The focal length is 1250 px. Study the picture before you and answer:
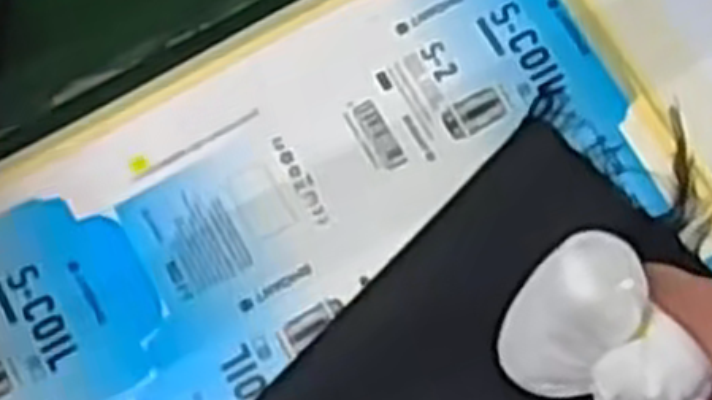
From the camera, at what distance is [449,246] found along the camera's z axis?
41.9 cm

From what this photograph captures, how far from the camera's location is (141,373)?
0.418 metres

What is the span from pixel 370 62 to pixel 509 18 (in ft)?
0.173

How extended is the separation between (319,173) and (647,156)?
0.114 metres

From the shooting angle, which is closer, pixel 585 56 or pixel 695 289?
pixel 695 289

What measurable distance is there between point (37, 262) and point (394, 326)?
0.408 feet

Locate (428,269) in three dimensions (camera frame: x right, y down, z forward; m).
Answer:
(0.024, 0.023, 0.418)

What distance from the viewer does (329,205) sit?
1.413ft

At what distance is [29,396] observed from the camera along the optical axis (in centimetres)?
41.5

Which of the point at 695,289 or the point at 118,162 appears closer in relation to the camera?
the point at 695,289

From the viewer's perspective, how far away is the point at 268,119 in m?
0.441

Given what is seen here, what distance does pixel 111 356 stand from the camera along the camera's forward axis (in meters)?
0.420

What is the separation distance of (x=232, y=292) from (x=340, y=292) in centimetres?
3.7

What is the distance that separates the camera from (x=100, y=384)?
41.7 cm

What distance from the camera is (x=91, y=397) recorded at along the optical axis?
16.39 inches

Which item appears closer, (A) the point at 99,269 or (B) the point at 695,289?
(B) the point at 695,289

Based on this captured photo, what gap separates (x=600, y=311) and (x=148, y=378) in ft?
0.505

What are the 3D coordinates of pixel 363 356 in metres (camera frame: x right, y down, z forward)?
(0.003, 0.051, 0.410)

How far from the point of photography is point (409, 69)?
443 millimetres

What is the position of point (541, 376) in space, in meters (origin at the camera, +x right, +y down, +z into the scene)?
(0.058, 0.055, 0.386)

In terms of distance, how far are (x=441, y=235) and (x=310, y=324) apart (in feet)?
0.175
